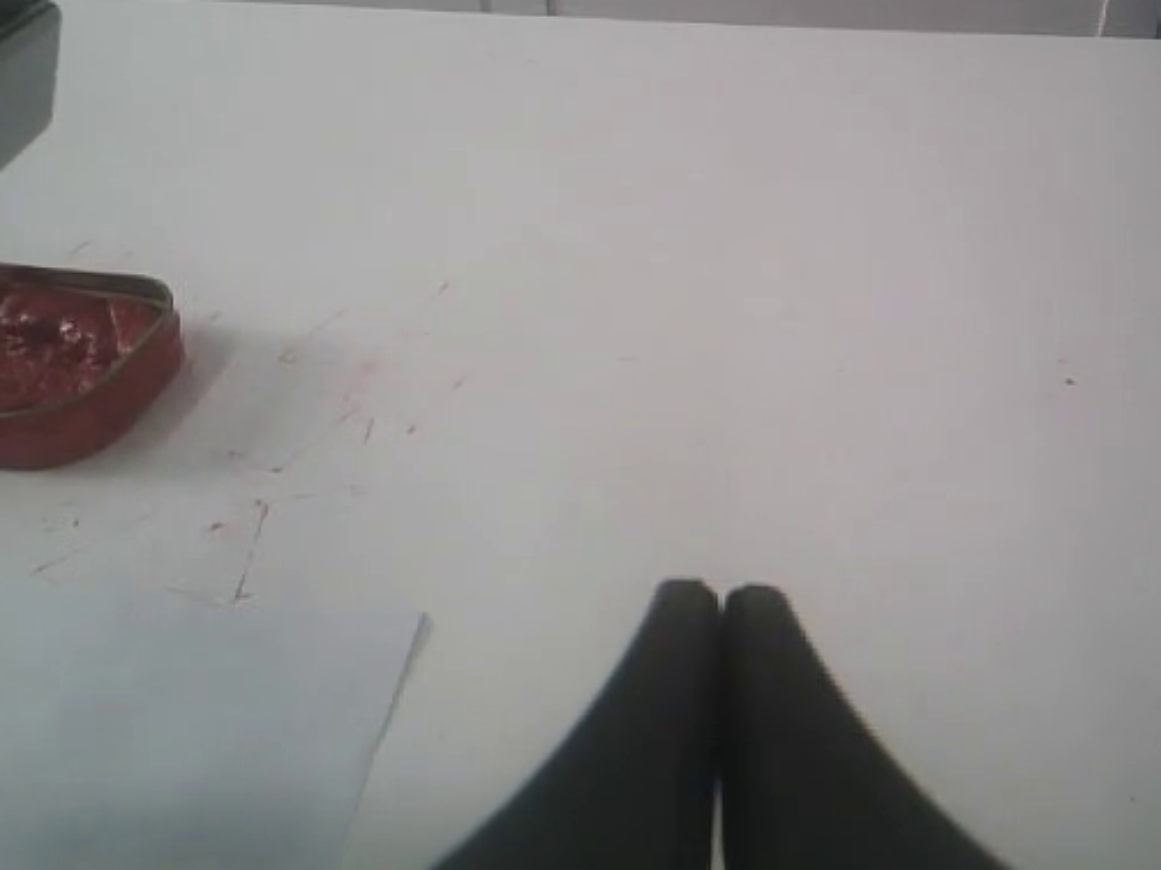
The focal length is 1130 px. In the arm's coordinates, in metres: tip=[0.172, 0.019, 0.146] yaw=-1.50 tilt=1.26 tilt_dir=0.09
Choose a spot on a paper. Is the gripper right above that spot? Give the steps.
Paper: at (195, 778)
Going straight down, the gripper lands: below the image
Error right in the image ≈ -0.135 m
Error up in the image ≈ 0.087 m
Image right, in the arm's axes = (cos(yaw), sin(yaw)) = (cos(-1.50), sin(-1.50)) = (0.071, -0.997)
Image up, in the arm's axes = (-sin(yaw), cos(yaw)) = (0.997, 0.071)
Move = error right * image right + error up * image up = -0.135 * (0.071, -0.997) + 0.087 * (0.997, 0.071) = (0.077, 0.141) m
Goal = tip + move = (0.172, 0.019) + (0.077, 0.141) = (0.249, 0.160) m
Length of the move = sqrt(0.077^2 + 0.141^2) = 0.161 m
Lined up (within 0.02 m)? 0.161 >= 0.02, so no
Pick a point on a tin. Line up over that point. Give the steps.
Tin: at (68, 351)
Going straight down, the gripper lands: below the image
Error right in the image ≈ -0.229 m
Error up in the image ≈ 0.241 m
Image right, in the arm's axes = (cos(yaw), sin(yaw)) = (cos(-1.50), sin(-1.50)) = (0.071, -0.997)
Image up, in the arm's axes = (-sin(yaw), cos(yaw)) = (0.997, 0.071)
Move = error right * image right + error up * image up = -0.229 * (0.071, -0.997) + 0.241 * (0.997, 0.071) = (0.224, 0.245) m
Goal = tip + move = (0.172, 0.019) + (0.224, 0.245) = (0.396, 0.264) m
Length of the move = sqrt(0.224^2 + 0.245^2) = 0.332 m
Lined up before moving (within 0.02 m)? 0.332 >= 0.02, so no
